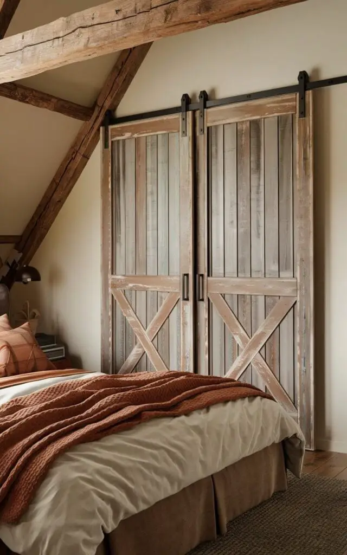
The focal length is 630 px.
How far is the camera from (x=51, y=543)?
2.03 m

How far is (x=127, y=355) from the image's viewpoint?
16.5 ft

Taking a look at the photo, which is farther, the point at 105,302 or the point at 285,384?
the point at 105,302

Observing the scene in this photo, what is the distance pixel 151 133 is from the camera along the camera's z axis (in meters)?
4.84

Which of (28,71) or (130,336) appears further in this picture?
(130,336)

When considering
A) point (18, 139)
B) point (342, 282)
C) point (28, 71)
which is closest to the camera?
point (28, 71)

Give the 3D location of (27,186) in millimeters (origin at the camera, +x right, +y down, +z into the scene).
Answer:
(-1217, -756, 5215)

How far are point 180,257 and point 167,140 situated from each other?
900mm

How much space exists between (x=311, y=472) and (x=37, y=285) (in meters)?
3.03

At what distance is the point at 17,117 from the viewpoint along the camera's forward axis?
15.4ft

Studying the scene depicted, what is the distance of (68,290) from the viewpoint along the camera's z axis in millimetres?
5457

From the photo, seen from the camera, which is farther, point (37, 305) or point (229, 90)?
point (37, 305)

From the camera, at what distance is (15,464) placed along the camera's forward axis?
2305mm

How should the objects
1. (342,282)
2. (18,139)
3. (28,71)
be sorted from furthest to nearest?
1. (18,139)
2. (342,282)
3. (28,71)

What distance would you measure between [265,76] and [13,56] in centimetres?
180

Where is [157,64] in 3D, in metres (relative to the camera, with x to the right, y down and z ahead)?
(-0.12, -1.67, 4.89)

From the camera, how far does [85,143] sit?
5180mm

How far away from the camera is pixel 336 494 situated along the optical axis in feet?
11.0

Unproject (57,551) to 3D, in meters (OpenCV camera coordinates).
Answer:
(-0.37, 0.89, 2.02)

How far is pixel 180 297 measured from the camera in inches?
185

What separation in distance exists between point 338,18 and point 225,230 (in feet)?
5.16

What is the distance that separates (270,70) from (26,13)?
5.61 ft

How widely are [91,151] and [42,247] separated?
99cm
